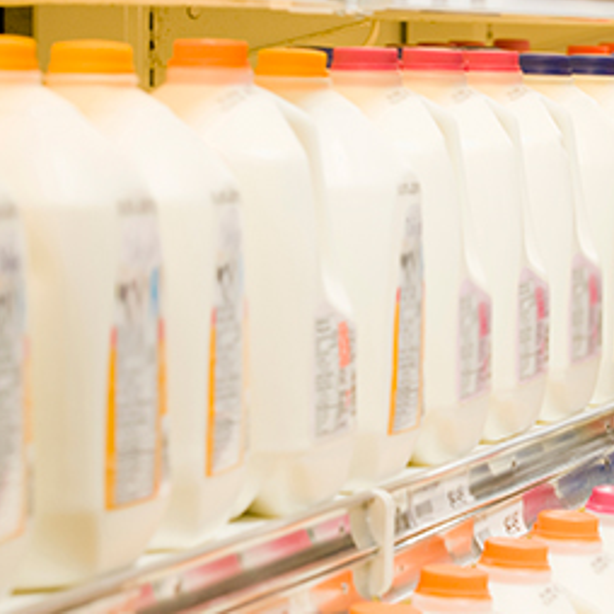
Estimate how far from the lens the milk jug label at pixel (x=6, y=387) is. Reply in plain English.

From where the picture was taken, the milk jug label at pixel (x=6, y=387) is about 41.0 in away.

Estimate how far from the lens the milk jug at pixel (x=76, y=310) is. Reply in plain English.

From where the picture was taken, the milk jug at pixel (x=76, y=310) is about 42.2 in away.

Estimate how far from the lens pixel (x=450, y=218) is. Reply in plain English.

From where the picture was taken, pixel (x=450, y=218) is about 52.6 in away.

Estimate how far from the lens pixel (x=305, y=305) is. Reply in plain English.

From where the picture was taken, pixel (x=305, y=305) is about 47.8 in away.

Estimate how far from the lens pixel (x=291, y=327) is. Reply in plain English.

From where the picture was taken, pixel (x=291, y=327) is about 47.8 in away.

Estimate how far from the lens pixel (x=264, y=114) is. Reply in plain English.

From where the picture was taken, pixel (x=264, y=114) is about 47.6 in away.

